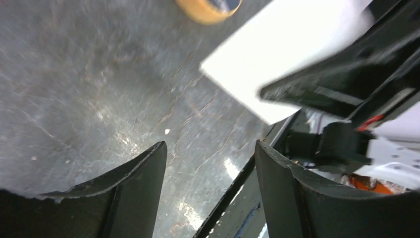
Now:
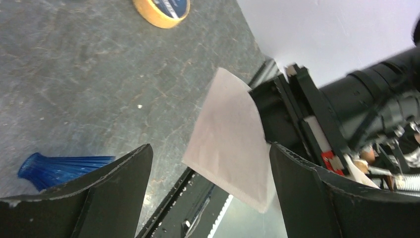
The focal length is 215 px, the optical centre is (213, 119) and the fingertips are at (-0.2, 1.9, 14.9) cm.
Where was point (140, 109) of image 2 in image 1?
[167, 135]
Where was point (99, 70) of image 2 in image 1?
[117, 84]
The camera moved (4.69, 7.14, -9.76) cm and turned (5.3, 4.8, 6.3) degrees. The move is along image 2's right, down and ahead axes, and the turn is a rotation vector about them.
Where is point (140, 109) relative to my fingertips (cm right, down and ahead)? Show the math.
Same point in image 1: (167, 135)
Lens distortion: small
Corrected for the turn = (167, 135) rotated by (-5.3, -4.8, -6.3) degrees = (150, 162)
Parallax in y = 162 - 109 = 53 px
Pixels from centre = 162 - 119 = 43 px
Depth = (focal length · move down - pixels from centre · move ahead) / parallax = (215 · 7.14 - 43 · (-9.76)) / 53 = (1535.1 - (-419.68)) / 53 = 1954.78 / 53 = 36.9 cm
Right of the camera = (x - centre x) · depth / focal length = (140 - 213) · 36.9 / 215 = -12.5 cm
Down from the camera = (y - centre y) · depth / focal length = (109 - 119) · 36.9 / 215 = -1.7 cm
From the fingertips = (right, down, depth) - fingertips = (-12.5, -1.7, 36.9) - (-0.2, 1.9, 14.9) = (-12.3, -3.6, 22.0) cm
Is that point where the fingertips would close? no
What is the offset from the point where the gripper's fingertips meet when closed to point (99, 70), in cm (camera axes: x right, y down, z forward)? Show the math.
Same point in image 1: (117, 84)
Lens distortion: small
Corrected for the turn = (117, 84) rotated by (-5.3, -4.8, -6.3) degrees = (93, 115)
Parallax in y = 115 - 70 = 45 px
Pixels from centre = 115 - 119 = -4 px
Depth = (focal length · move down - pixels from centre · move ahead) / parallax = (215 · 7.14 - (-4) · (-9.76)) / 45 = (1535.1 - 39.04) / 45 = 1496.06 / 45 = 33.2 cm
Right of the camera ≈ -17.8 cm
Down from the camera ≈ -7.6 cm
From the fingertips = (right, down, depth) - fingertips = (-17.8, -7.6, 33.2) - (-0.2, 1.9, 14.9) = (-17.6, -9.5, 18.3) cm
Is that point where the fingertips would close? no
